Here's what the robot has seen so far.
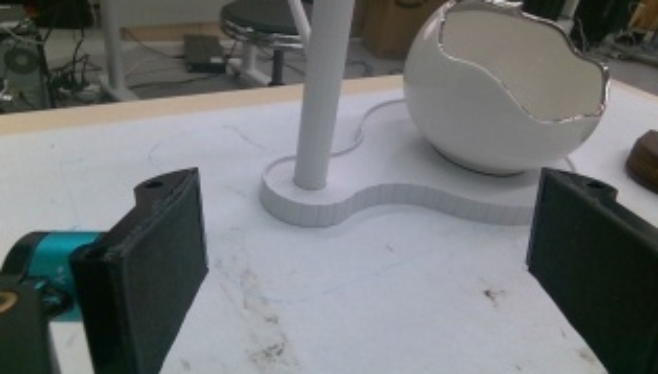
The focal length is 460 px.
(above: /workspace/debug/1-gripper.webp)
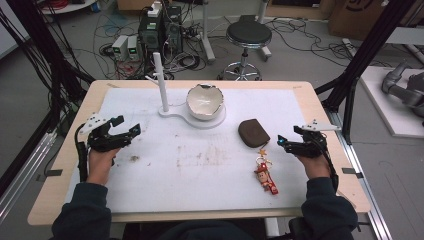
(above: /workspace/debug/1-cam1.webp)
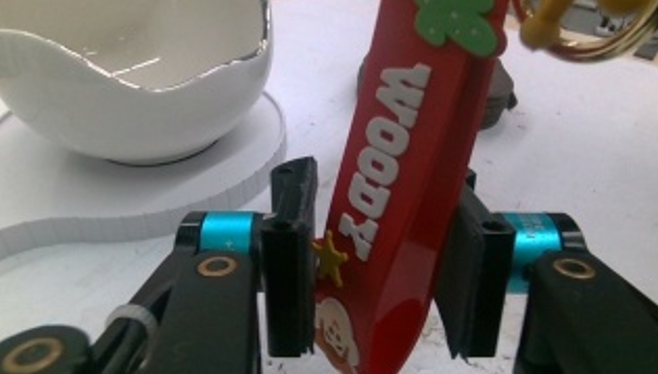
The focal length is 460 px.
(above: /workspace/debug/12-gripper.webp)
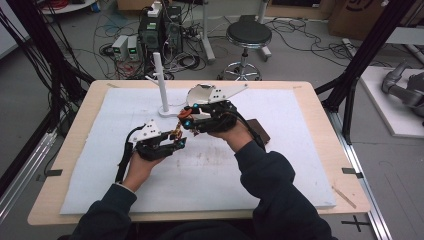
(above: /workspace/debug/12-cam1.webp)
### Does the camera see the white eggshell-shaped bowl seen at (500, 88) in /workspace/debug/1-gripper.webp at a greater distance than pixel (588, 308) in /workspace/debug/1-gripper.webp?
Yes.

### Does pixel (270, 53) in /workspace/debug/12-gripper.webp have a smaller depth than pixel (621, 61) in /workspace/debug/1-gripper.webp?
Yes.

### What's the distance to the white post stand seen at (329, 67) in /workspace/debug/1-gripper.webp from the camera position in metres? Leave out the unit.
0.236

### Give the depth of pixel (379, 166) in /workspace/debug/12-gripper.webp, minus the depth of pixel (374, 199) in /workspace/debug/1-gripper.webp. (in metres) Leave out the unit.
-0.204

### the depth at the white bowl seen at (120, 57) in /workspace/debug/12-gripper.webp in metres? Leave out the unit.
0.263

